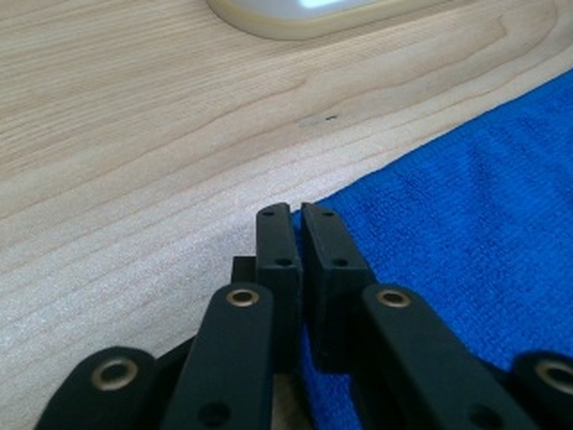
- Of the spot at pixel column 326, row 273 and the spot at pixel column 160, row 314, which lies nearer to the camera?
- The spot at pixel column 326, row 273.
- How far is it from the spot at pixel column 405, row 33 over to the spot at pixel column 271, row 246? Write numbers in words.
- Six inches.
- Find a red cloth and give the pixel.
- Can't see any red cloth.
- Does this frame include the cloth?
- Yes.
